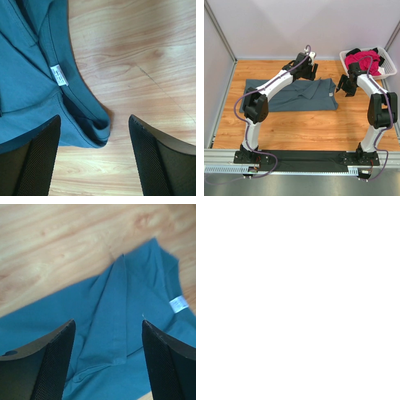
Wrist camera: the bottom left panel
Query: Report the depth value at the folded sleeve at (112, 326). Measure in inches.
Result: 11.3 in
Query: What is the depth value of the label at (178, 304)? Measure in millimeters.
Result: 302 mm
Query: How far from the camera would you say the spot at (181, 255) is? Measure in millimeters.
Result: 311 mm
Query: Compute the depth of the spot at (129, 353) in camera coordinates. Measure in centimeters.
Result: 28.9 cm
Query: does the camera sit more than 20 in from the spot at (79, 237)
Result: Nope
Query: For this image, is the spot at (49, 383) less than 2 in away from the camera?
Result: Nope
